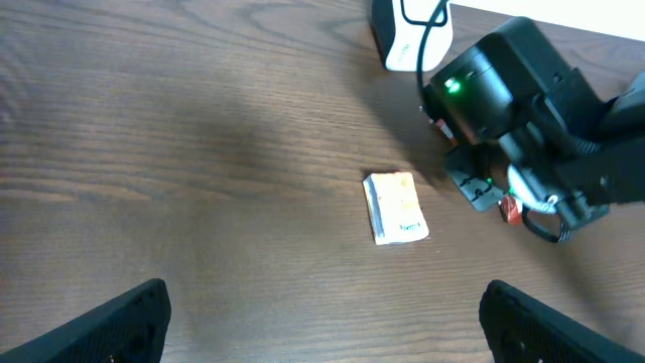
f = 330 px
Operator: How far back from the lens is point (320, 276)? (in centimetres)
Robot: About 32.4 cm
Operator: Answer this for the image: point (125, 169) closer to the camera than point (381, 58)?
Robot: Yes
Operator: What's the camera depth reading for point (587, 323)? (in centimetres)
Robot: About 39.5 cm
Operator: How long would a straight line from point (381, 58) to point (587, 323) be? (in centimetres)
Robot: About 42.7 cm
